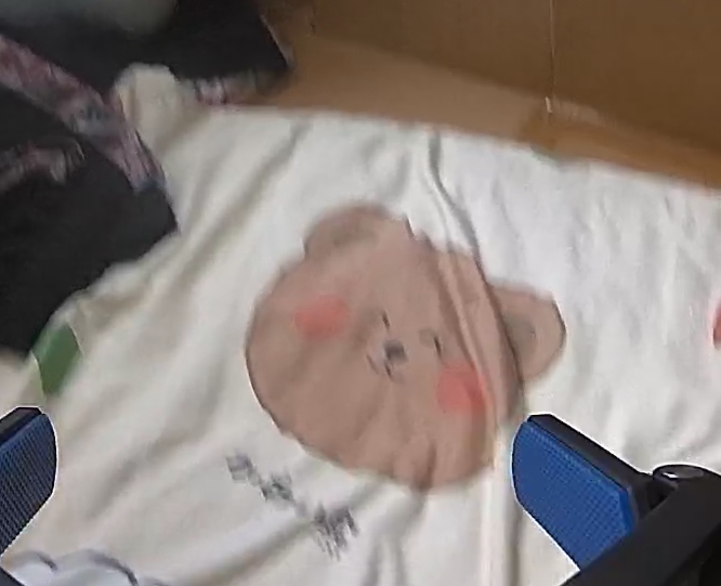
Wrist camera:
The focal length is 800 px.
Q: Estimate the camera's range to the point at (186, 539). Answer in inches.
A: 18 in
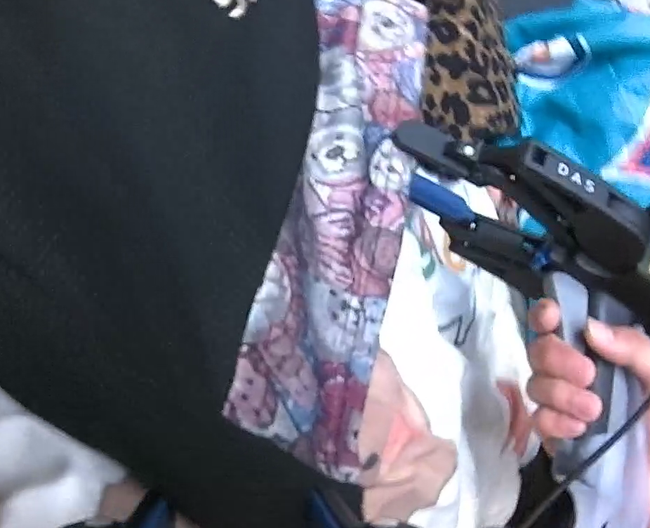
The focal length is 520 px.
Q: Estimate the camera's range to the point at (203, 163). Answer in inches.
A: 6 in
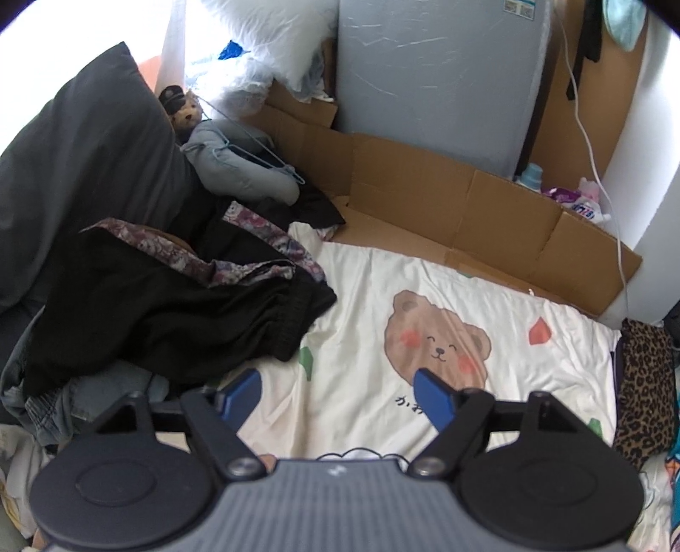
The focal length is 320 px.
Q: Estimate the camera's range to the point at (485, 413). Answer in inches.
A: 3 in
